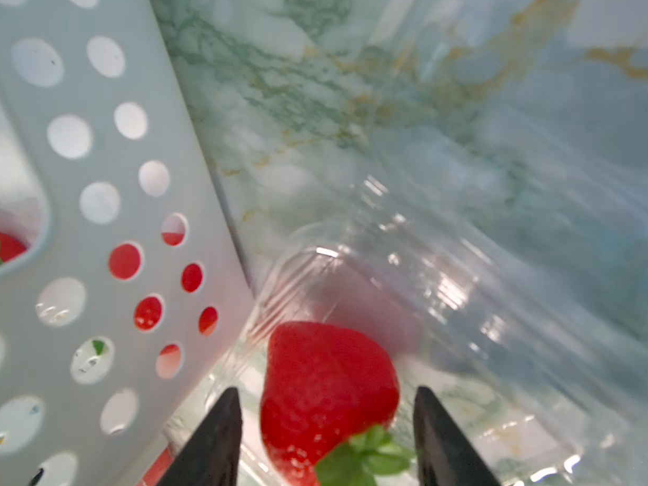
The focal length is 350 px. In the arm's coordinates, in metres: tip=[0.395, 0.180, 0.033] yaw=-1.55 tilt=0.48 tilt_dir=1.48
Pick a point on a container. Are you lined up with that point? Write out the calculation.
Container: pixel (437, 291)
Going straight down, the gripper lands at: (313, 409)
Error right in the image ≈ 0.025 m
Error up in the image ≈ 0.029 m
Image right, in the arm's axes = (cos(yaw), sin(yaw)) = (cos(-1.55), sin(-1.55)) = (0.021, -1.000)
Image up, in the arm's axes = (-sin(yaw), cos(yaw)) = (1.000, 0.021)
Move = error right × image right + error up × image up = 0.025 × (0.021, -1.000) + 0.029 × (1.000, 0.021) = (0.030, -0.024) m
Goal = tip + move = (0.395, 0.180) + (0.030, -0.024) = (0.425, 0.156) m
Length of the move = √(0.030² + (-0.024)²) = 0.038 m
Lined up (within 0.02 m)? 0.038 ≥ 0.02, so no
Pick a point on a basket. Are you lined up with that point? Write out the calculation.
Basket: pixel (78, 93)
Going straight down, the gripper lands at: (313, 409)
Error right in the image ≈ -0.049 m
Error up in the image ≈ 0.075 m
Image right, in the arm's axes = (cos(yaw), sin(yaw)) = (cos(-1.55), sin(-1.55)) = (0.021, -1.000)
Image up, in the arm's axes = (-sin(yaw), cos(yaw)) = (1.000, 0.021)
Move = error right × image right + error up × image up = -0.049 × (0.021, -1.000) + 0.075 × (1.000, 0.021) = (0.074, 0.051) m
Goal = tip + move = (0.395, 0.180) + (0.074, 0.051) = (0.469, 0.231) m
Length of the move = √(0.074² + 0.051²) = 0.090 m
Lined up (within 0.02 m)? 0.090 ≥ 0.02, so no
